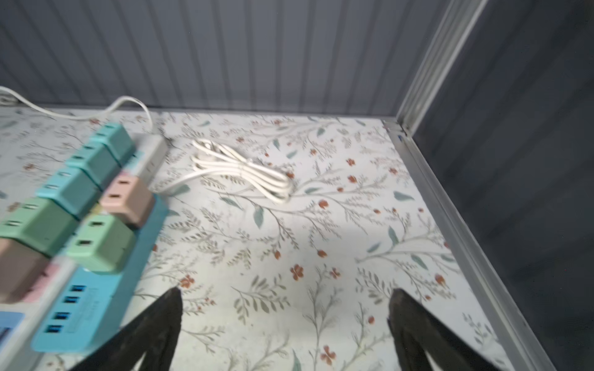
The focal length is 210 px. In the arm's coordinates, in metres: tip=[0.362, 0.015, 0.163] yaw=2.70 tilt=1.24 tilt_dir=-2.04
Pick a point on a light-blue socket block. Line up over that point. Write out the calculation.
Light-blue socket block: at (71, 188)
Where the gripper would land: (274, 351)
Gap right in the picture ≈ -0.237 m
Gap up in the picture ≈ 0.134 m
Picture right, in the arm's axes = (cos(yaw), sin(yaw)) = (cos(2.70), sin(2.70)) = (-0.904, 0.427)
Picture up, in the arm's axes = (-sin(yaw), cos(yaw)) = (-0.427, -0.904)
Move = gap right × picture right + gap up × picture up = -0.237 × (-0.904, 0.427) + 0.134 × (-0.427, -0.904) = (0.157, -0.222) m
Goal = tip + move = (0.362, 0.015) + (0.157, -0.222) = (0.519, -0.207) m
Distance to move = √(0.157² + (-0.222)²) = 0.272 m
Lined up before moving (within 0.02 m)? 0.272 ≥ 0.02, so no
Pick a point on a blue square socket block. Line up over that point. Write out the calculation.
Blue square socket block: at (112, 135)
Where the gripper would land: (274, 351)
Gap right in the picture ≈ -0.230 m
Gap up in the picture ≈ 0.215 m
Picture right, in the arm's axes = (cos(yaw), sin(yaw)) = (cos(2.70), sin(2.70)) = (-0.904, 0.427)
Picture up, in the arm's axes = (-sin(yaw), cos(yaw)) = (-0.427, -0.904)
Move = gap right × picture right + gap up × picture up = -0.230 × (-0.904, 0.427) + 0.215 × (-0.427, -0.904) = (0.116, -0.293) m
Goal = tip + move = (0.362, 0.015) + (0.116, -0.293) = (0.478, -0.278) m
Distance to move = √(0.116² + (-0.293)²) = 0.315 m
Lined up before moving (within 0.02 m)? 0.315 ≥ 0.02, so no
